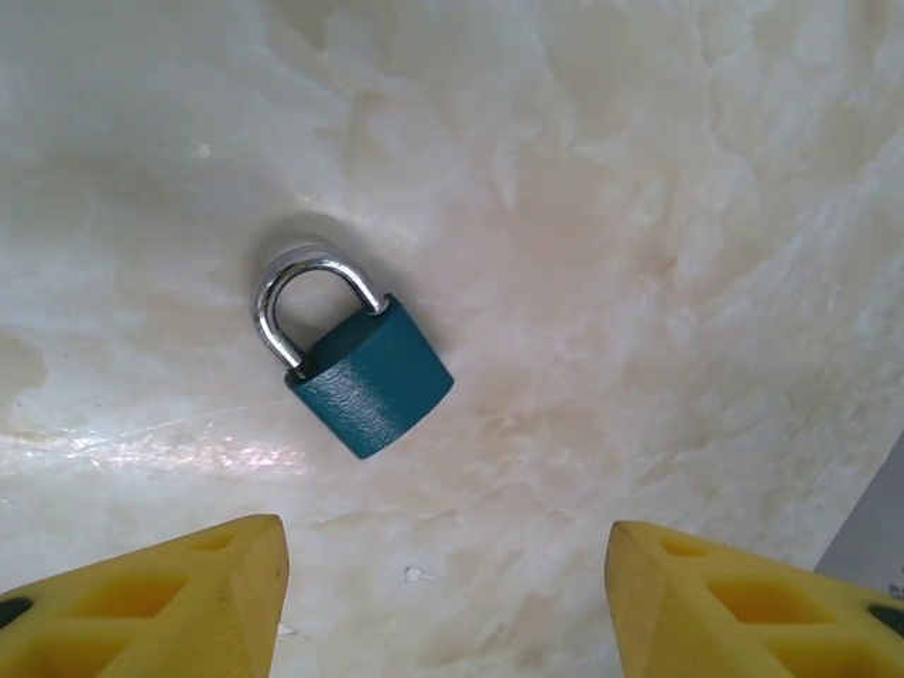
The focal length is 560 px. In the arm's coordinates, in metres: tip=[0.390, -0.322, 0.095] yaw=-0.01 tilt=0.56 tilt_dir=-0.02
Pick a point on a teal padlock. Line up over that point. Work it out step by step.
Teal padlock: at (370, 379)
Going straight down, the gripper lands at: (313, 382)
Gap right in the picture ≈ 0.015 m
Gap up in the picture ≈ -0.002 m
Picture right, in the arm's axes = (cos(yaw), sin(yaw)) = (cos(-0.01), sin(-0.01)) = (1.000, -0.010)
Picture up, in the arm's axes = (-sin(yaw), cos(yaw)) = (0.010, 1.000)
Move = gap right × picture right + gap up × picture up = 0.015 × (1.000, -0.010) + (-0.002) × (0.010, 1.000) = (0.015, -0.002) m
New position = tip + move = (0.390, -0.322) + (0.015, -0.002) = (0.405, -0.324) m
Distance to move = √(0.015² + (-0.002)²) = 0.015 m
Lined up to begin with (within 0.02 m)? 0.015 < 0.02, so yes
